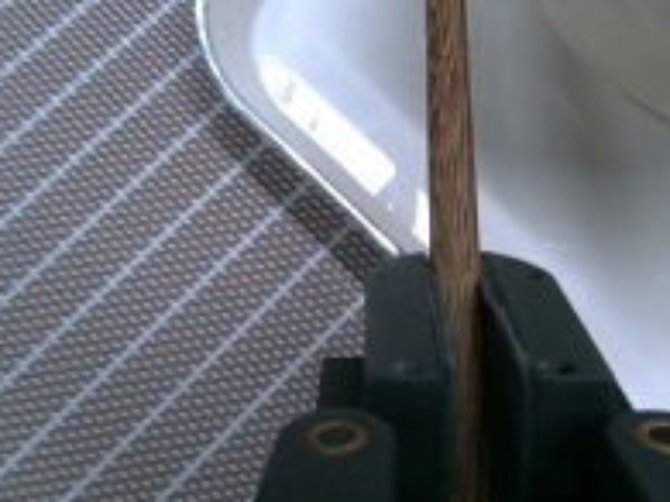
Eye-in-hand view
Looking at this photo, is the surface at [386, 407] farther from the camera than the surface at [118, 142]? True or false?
false
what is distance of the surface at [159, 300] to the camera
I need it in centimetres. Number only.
15.4
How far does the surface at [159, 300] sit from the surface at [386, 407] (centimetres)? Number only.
8.7
